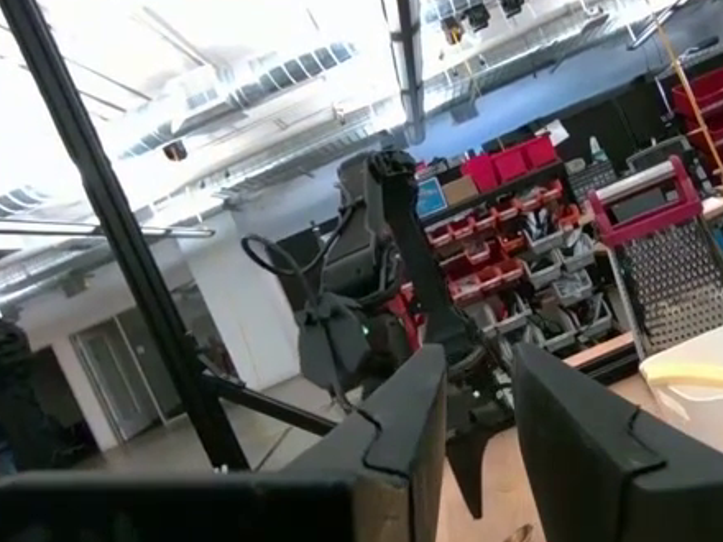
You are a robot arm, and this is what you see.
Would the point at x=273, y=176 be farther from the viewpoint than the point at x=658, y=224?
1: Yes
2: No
1

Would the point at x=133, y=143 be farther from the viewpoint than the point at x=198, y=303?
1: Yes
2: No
2

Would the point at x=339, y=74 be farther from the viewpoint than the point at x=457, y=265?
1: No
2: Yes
2

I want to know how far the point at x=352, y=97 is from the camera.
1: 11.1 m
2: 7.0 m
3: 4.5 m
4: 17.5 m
3

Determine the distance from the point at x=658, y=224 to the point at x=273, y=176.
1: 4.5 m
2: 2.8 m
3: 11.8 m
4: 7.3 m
1

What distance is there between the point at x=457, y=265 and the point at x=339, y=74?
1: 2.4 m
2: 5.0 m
1

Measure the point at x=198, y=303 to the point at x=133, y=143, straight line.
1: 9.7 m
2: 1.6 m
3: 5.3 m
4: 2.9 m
2

